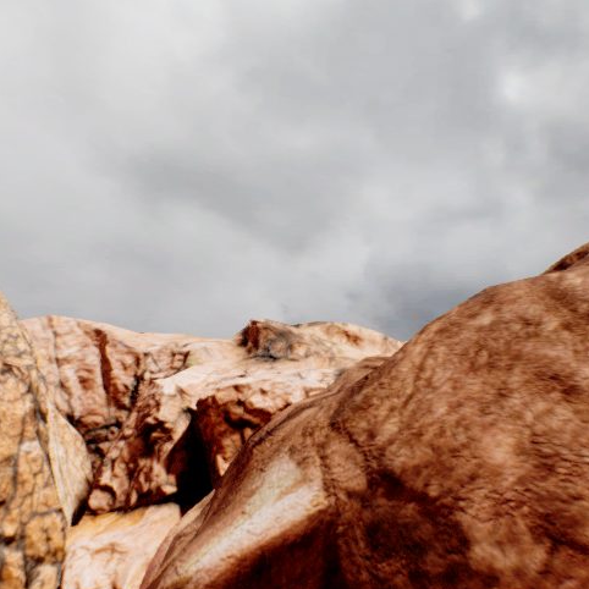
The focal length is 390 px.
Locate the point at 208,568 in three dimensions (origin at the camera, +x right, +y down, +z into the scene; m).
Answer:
(-0.77, 2.46, 3.30)

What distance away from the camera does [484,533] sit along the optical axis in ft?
7.65

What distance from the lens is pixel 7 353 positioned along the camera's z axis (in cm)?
2323

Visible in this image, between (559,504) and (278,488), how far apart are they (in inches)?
93.9

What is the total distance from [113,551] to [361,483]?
81.9 feet

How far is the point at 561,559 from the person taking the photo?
6.77 ft

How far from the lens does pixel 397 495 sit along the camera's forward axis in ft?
9.37

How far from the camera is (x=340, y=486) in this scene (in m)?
3.19

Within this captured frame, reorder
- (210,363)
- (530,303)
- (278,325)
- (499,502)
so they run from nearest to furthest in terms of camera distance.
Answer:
(499,502) < (530,303) < (210,363) < (278,325)

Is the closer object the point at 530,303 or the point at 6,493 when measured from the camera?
the point at 530,303

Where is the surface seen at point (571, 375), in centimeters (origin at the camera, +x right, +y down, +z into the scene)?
(233, 70, 314)

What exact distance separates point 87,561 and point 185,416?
1000 centimetres

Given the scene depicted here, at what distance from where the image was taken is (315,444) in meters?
3.90

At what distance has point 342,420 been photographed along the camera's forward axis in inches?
156

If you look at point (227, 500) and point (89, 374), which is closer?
point (227, 500)

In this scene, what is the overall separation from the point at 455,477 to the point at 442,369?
4.30 ft

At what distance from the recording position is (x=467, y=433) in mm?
2947

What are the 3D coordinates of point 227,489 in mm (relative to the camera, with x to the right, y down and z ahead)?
(-836, 2484, 4759)

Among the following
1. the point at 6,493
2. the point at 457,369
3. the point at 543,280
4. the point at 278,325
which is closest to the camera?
the point at 457,369

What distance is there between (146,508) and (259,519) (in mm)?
24805

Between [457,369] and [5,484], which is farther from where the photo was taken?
[5,484]

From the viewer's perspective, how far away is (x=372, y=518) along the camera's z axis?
9.36ft

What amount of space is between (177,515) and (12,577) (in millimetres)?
8378
